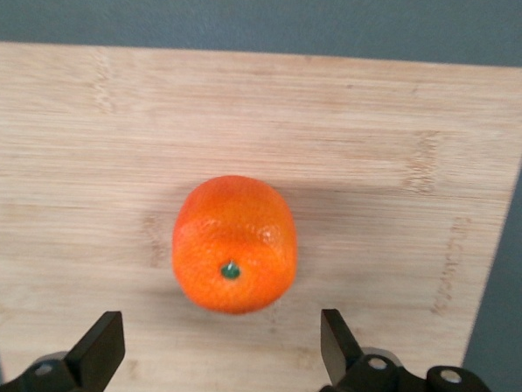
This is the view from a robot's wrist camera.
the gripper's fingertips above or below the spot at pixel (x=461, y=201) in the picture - below
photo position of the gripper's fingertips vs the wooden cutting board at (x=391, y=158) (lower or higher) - lower
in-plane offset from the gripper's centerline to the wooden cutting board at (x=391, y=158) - right: 9.4 centimetres / up: 8.5 centimetres
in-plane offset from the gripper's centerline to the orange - right: 0.6 centimetres / up: 5.0 centimetres
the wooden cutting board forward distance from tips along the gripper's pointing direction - 3.6 centimetres
